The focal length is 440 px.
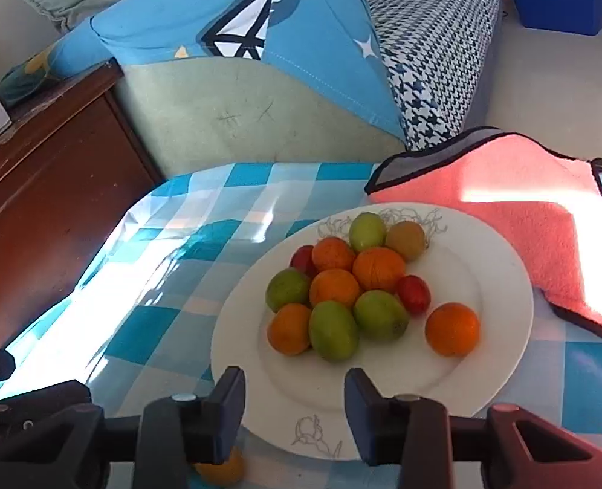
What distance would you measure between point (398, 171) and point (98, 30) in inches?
15.24

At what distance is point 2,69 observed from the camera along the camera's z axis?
647mm

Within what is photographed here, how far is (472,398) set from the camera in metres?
0.20

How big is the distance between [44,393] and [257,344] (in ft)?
0.50

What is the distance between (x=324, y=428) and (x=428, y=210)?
18.1 centimetres

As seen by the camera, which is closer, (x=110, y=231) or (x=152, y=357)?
(x=152, y=357)

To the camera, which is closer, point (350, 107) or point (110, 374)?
point (110, 374)

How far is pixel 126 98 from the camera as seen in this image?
51.5 cm

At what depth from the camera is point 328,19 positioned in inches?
14.28

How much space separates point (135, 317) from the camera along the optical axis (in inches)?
14.62

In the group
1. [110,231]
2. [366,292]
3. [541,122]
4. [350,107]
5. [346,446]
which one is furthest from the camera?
[541,122]

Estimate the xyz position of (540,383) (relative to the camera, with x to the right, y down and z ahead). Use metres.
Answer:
(0.129, 0.073, 0.209)

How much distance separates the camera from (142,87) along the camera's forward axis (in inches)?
19.40

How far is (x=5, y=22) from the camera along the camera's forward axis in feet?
2.05

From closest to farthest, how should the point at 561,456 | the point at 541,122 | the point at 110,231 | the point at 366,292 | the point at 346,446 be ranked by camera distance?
the point at 561,456, the point at 346,446, the point at 366,292, the point at 110,231, the point at 541,122

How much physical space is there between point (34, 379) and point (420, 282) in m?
0.35

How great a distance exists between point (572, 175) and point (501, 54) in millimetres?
1312

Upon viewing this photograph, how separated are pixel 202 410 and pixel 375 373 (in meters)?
0.17

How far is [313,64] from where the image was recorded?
0.39 metres

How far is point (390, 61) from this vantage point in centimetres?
45.3

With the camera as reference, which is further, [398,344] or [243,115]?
[243,115]

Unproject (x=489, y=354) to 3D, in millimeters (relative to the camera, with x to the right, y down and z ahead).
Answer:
(101, 57, 219)

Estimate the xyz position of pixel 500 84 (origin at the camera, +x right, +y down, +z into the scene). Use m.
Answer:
(0.589, -0.481, 1.186)
